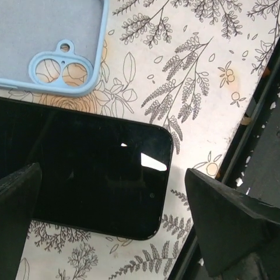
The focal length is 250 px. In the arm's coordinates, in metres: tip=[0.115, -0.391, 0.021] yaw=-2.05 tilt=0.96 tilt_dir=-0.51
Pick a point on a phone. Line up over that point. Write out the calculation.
Phone: pixel (48, 169)
Spot straight below the gripper: (111, 173)
Error right in the picture ≈ -0.040 m
Error up in the picture ≈ 0.003 m
Picture right, in the arm's axes = (cos(yaw), sin(yaw)) = (cos(-2.05), sin(-2.05)) = (-0.461, -0.887)
Picture up, in the arm's axes = (-sin(yaw), cos(yaw)) = (0.887, -0.461)
Move = error right · picture right + error up · picture up = -0.040 · (-0.461, -0.887) + 0.003 · (0.887, -0.461) = (0.021, 0.034) m
Goal = tip + move = (0.115, -0.391) + (0.021, 0.034) = (0.136, -0.357) m
Length of the move = √(0.021² + 0.034²) = 0.040 m
Lined up to begin with (within 0.02 m)? 0.040 ≥ 0.02, so no
